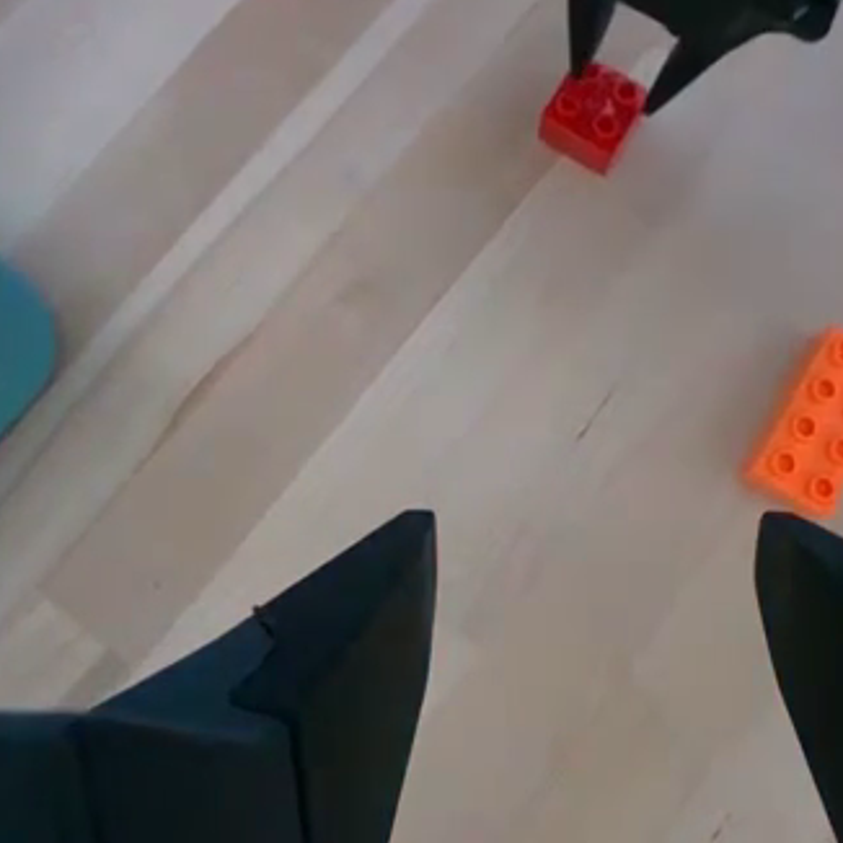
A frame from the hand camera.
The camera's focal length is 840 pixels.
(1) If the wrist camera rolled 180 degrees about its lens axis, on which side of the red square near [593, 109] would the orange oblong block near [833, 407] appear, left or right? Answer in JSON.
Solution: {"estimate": "left"}
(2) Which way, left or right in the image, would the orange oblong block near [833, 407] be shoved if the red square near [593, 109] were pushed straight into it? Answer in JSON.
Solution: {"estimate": "right"}
